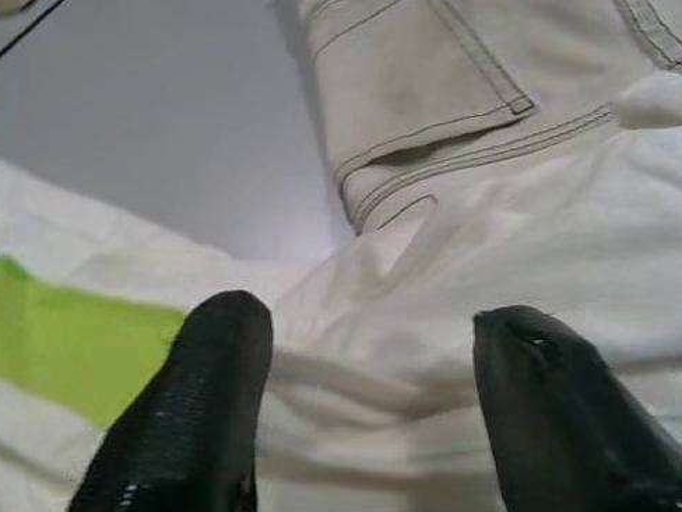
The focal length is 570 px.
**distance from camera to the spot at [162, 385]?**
0.068m

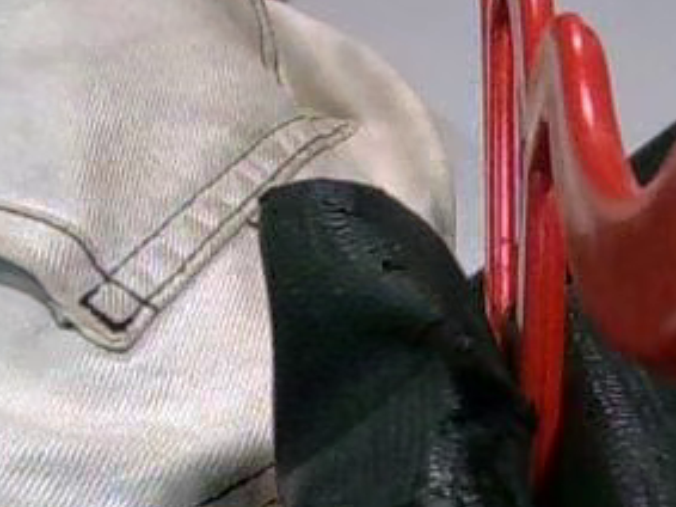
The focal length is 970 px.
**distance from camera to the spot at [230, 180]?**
0.192m

